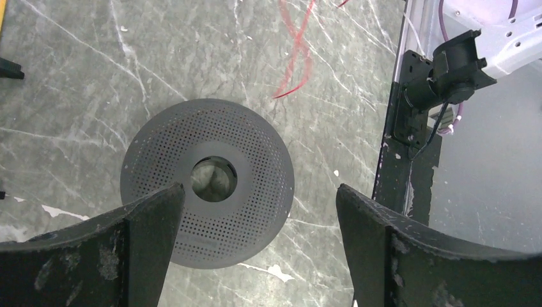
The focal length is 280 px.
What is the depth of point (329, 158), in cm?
45.1
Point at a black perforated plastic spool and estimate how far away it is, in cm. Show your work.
Position in the image: (204, 128)
Endpoints: (156, 116), (265, 246)
Apparent size = √((265 - 156)² + (246 - 116)²) = 170 px
True size ≈ 19.6 cm
Depth = focal length · true size / apparent size = 280 · 19.6 / 170 = 32.3 cm
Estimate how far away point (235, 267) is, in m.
0.37
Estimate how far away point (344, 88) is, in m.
0.49
